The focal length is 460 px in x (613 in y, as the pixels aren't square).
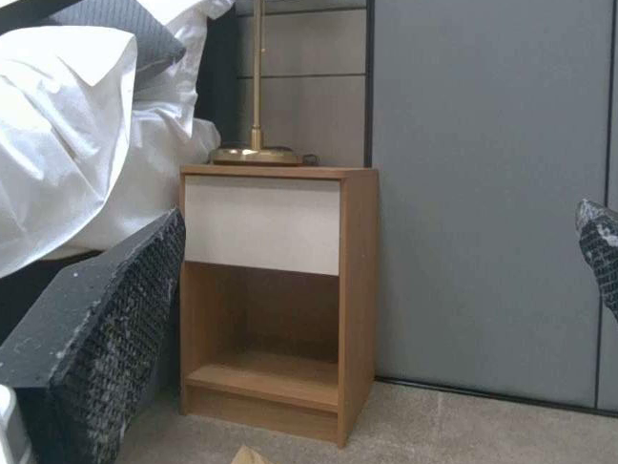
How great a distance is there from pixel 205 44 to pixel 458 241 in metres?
0.76

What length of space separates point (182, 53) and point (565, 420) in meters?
1.05

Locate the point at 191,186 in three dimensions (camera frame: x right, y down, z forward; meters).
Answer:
(-0.252, -0.075, 1.016)

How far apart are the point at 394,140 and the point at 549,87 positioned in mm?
370

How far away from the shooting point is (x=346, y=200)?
0.91 m

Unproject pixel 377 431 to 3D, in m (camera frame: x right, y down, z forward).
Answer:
(0.145, 0.314, 0.985)

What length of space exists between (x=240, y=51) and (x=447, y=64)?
549 mm

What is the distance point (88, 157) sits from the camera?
730 millimetres

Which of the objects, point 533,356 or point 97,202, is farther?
point 533,356

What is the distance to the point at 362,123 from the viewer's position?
1175 millimetres

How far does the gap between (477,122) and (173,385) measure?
2.872 feet

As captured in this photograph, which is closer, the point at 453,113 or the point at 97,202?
the point at 97,202

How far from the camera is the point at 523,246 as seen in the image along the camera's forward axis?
1.07 meters

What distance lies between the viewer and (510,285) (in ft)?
3.56

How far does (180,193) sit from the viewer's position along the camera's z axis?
1.02 metres

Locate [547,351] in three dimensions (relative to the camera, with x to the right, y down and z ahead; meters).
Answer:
(0.565, 0.212, 1.068)

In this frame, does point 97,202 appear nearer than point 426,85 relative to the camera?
Yes

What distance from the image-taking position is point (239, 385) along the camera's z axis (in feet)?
3.40

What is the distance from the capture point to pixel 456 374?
1.15 m

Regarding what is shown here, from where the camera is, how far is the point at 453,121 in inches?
43.23

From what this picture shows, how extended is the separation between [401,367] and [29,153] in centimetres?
88.8
